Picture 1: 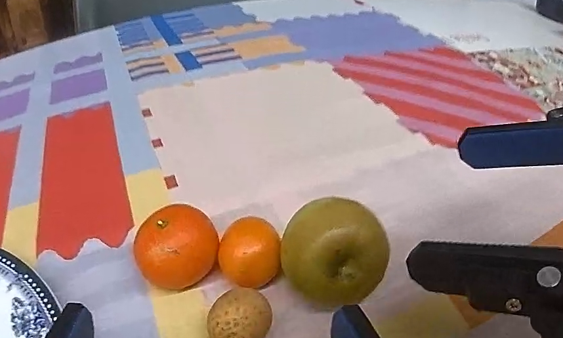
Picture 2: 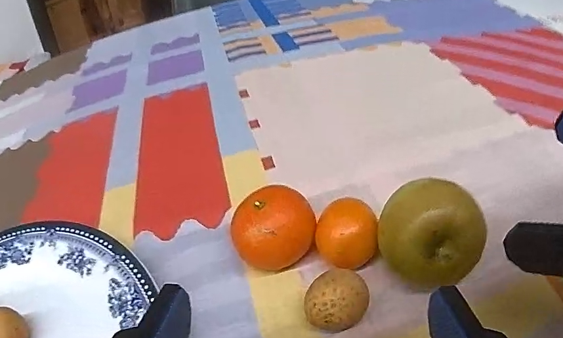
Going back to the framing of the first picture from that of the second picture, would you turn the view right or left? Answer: Right
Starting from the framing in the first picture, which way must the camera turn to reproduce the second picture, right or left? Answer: Left
